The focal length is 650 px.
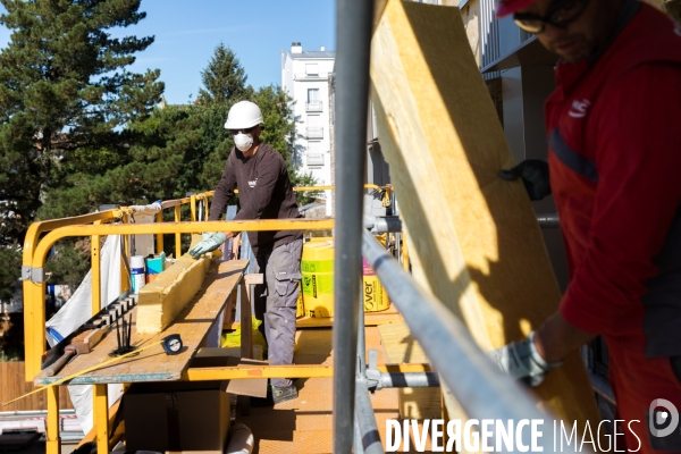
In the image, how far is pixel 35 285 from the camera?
136 inches

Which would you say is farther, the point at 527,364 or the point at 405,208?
the point at 405,208

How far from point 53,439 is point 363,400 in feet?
6.74

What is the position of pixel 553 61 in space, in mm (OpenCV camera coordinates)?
(2312, -1794, 7016)

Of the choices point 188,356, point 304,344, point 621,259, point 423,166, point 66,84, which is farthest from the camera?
point 66,84

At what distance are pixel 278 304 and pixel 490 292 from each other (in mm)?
3853

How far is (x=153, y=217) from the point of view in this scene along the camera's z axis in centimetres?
642

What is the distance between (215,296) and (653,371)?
3.63 metres

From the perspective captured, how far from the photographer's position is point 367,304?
801 centimetres

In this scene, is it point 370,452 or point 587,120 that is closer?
point 587,120

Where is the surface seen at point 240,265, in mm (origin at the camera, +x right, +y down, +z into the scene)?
(-927, 351, 5961)

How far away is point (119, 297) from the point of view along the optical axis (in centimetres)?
499

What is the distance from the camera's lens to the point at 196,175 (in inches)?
1344

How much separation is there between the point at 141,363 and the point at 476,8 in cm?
774

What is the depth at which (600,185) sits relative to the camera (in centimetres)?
134

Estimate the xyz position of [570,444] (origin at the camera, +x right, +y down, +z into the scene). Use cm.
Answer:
(22, 21, 62)

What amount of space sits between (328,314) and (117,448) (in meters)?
3.71

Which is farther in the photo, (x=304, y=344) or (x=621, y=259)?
(x=304, y=344)

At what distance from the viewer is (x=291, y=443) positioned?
4.62m

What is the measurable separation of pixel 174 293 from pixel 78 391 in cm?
299

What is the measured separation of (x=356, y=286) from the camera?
110cm

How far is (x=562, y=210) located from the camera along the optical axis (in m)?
1.70

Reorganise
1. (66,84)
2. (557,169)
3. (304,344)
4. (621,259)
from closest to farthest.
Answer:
1. (621,259)
2. (557,169)
3. (304,344)
4. (66,84)
